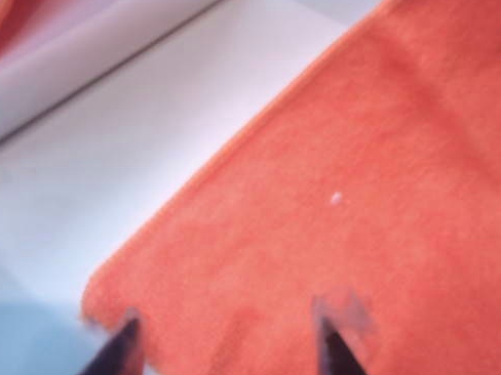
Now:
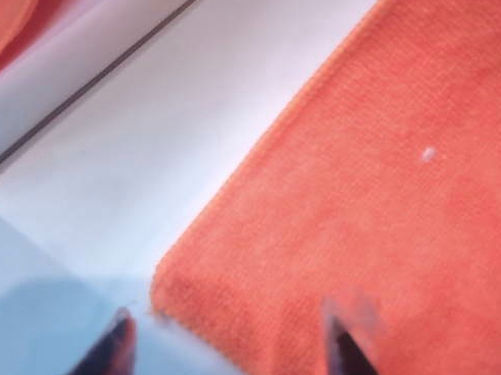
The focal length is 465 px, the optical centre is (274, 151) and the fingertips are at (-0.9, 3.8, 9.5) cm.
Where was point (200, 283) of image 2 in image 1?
[127, 294]
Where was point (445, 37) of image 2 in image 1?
[355, 105]
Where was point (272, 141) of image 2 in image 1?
[206, 177]
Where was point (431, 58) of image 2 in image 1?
[343, 121]
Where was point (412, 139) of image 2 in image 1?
[324, 185]
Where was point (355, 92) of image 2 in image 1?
[280, 142]
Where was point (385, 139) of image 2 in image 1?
[302, 183]
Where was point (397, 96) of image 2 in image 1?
[314, 148]
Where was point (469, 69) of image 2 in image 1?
[373, 132]
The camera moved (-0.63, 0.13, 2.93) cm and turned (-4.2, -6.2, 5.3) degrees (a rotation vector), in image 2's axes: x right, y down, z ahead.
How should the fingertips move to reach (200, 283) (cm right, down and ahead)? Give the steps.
In image 1: (127, 294)
Lens distortion: small
With the camera's turn undone = (127, 294) rotated by (4.2, 6.2, -5.3) degrees = (195, 264)
Disparity in y = 264 - 283 = -19 px
Pixels from centre = 264 - 151 = 113 px
Depth = (focal length * move down - pixels from centre * move ahead) / disparity = (465 * 0.13 - 113 * 2.93) / (-19) = (60.45 - 331.09) / (-19) = -270.64 / (-19) = 14.2 cm
Right of the camera = (x - centre x) * depth / focal length = (200 - 274) * 14.2 / 465 = -2.3 cm
Down from the camera = (y - centre y) * depth / focal length = (283 - 151) * 14.2 / 465 = 4.0 cm
From the fingertips = (right, down, depth) - fingertips = (-2.3, 4.0, 14.2) - (-0.9, 3.8, 9.5) = (-1.4, 0.2, 4.7) cm
If I closed now, would that point be between the fingertips? no
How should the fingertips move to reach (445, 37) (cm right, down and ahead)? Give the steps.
In image 1: (355, 105)
Lens distortion: small
With the camera's turn undone = (355, 105) rotated by (4.2, 6.2, -5.3) degrees = (403, 59)
Disparity in x = 403 - 445 = -42 px
Pixels from centre = 403 - 274 = 129 px
Depth = (focal length * move right - pixels from centre * move ahead) / disparity = (465 * (-0.63) - 129 * 2.93) / (-42) = (-292.95 - 377.97) / (-42) = -670.92 / (-42) = 16.0 cm
Right of the camera = (x - centre x) * depth / focal length = (445 - 274) * 16.0 / 465 = 5.9 cm
Down from the camera = (y - centre y) * depth / focal length = (37 - 151) * 16.0 / 465 = -3.9 cm
From the fingertips = (right, down, depth) - fingertips = (5.9, -3.9, 16.0) - (-0.9, 3.8, 9.5) = (6.8, -7.7, 6.5) cm
If I closed now, would that point be between the fingertips? no
